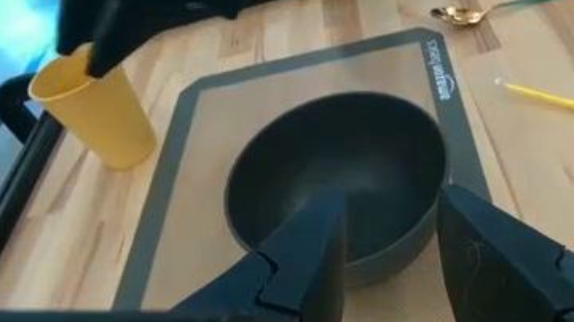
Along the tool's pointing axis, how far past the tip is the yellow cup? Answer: 13.4 inches
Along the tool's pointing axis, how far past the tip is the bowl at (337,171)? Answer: 10.7 inches
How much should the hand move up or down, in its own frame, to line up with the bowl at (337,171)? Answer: 4.7 inches down
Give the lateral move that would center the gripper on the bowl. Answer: 0.8 inches to the left
